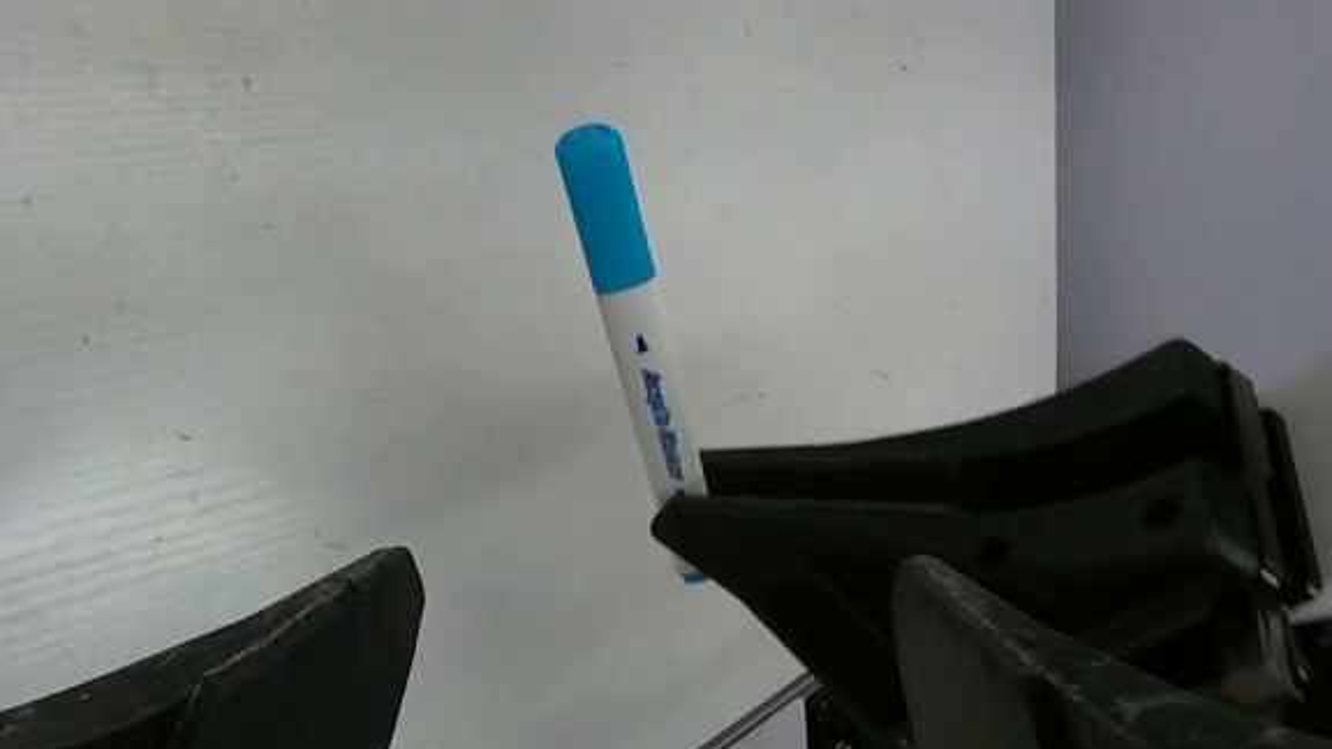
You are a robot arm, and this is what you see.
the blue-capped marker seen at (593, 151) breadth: 1.2 cm
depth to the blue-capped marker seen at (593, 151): 16.0 cm
